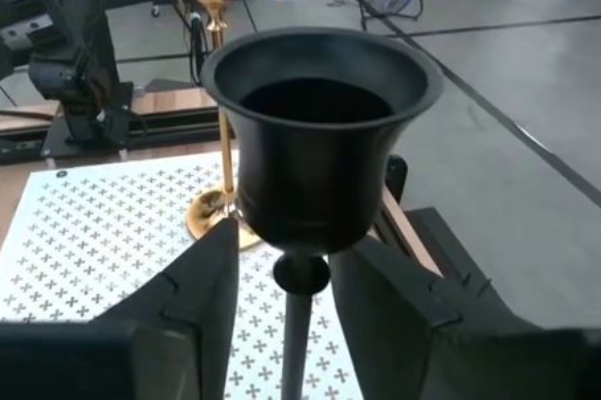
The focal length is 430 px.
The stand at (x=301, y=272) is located 16 millimeters from the end effector's fingertips.
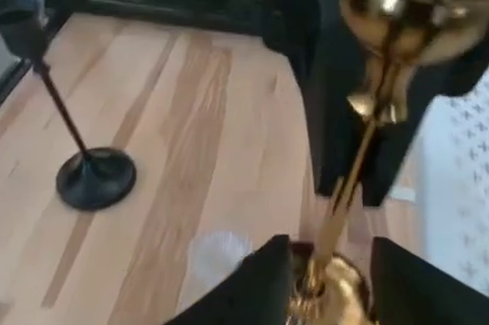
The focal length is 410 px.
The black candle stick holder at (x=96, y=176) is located 308 millimeters from the end effector's fingertips.
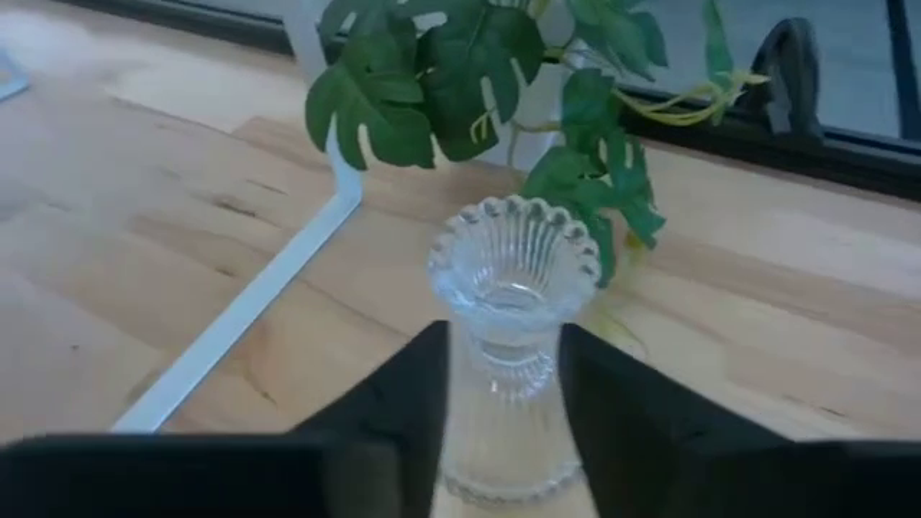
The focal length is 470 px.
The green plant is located 116 millimeters from the end effector's fingertips.
